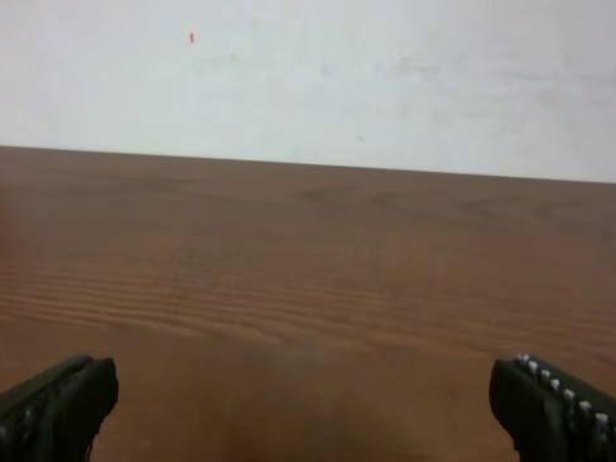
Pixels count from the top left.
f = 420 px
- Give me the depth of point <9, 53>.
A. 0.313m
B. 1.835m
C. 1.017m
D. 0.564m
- D
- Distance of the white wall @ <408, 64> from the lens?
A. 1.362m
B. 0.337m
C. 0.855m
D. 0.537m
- D
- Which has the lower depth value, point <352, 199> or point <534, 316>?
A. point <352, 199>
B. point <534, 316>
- B
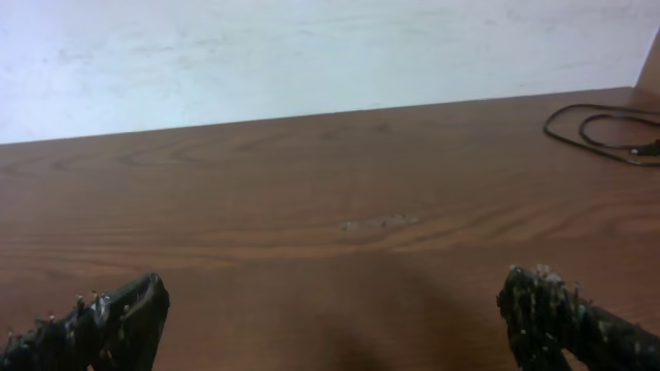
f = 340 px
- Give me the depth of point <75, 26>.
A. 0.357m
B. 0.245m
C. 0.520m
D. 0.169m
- C
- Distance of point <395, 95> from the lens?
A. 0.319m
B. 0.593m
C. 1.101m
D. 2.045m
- B
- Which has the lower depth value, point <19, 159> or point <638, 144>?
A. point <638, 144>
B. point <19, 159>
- A
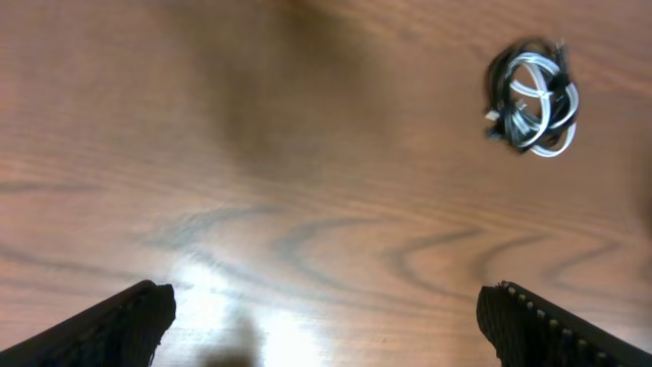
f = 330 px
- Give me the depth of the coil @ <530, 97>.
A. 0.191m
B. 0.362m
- B
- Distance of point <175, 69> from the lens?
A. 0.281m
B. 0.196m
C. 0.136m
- A
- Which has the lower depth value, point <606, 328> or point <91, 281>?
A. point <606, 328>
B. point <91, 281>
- B
